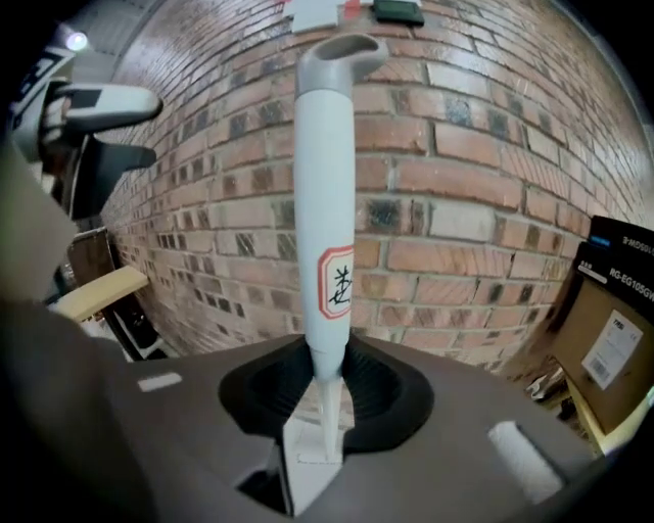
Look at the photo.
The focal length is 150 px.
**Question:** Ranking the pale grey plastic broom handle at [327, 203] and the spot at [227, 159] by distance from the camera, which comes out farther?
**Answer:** Between the spot at [227, 159] and the pale grey plastic broom handle at [327, 203], the one that lies farther from the camera is the spot at [227, 159].

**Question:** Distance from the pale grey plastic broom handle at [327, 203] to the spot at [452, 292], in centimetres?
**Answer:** The direct distance between the spot at [452, 292] and the pale grey plastic broom handle at [327, 203] works out to 28.3cm.

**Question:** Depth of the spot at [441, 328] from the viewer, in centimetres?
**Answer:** The distance between the lens and the spot at [441, 328] is 25.1cm.

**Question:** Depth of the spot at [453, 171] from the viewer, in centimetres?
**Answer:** Along the camera's viewing axis, the spot at [453, 171] is 16.7cm out.

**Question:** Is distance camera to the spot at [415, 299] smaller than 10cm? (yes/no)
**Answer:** No

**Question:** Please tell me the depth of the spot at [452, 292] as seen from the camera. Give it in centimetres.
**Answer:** The z-distance from the camera to the spot at [452, 292] is 22.4cm.

